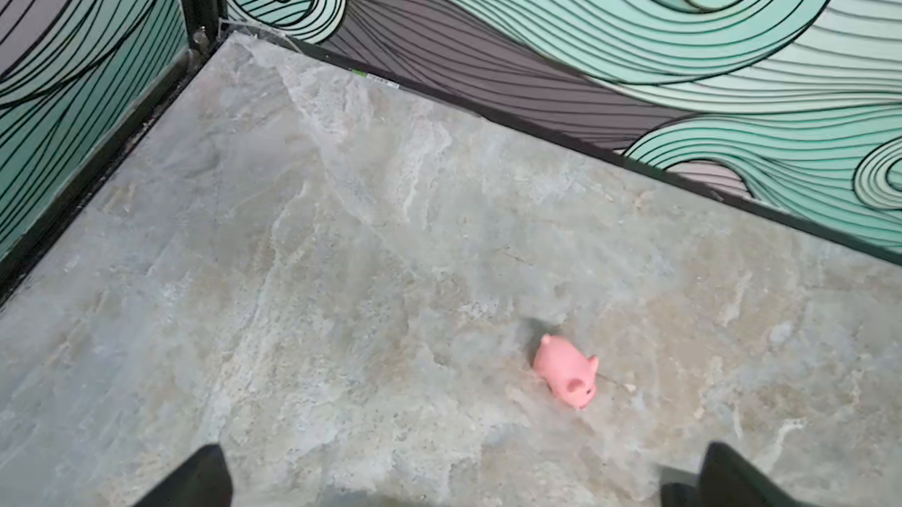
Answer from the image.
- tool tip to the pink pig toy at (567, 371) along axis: 0.172 meters
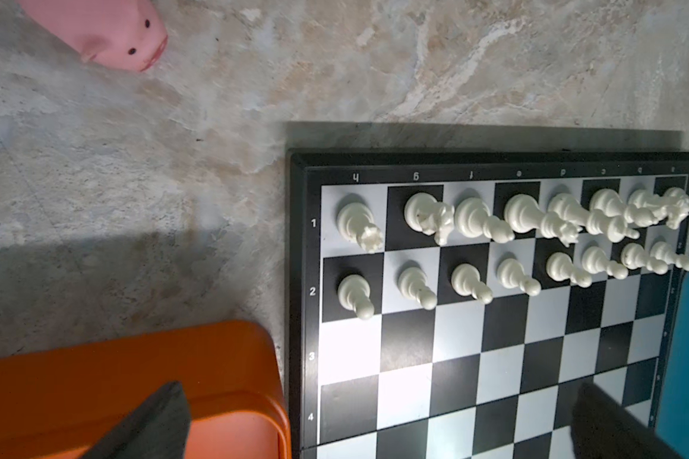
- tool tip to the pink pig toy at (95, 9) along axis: 0.088 meters
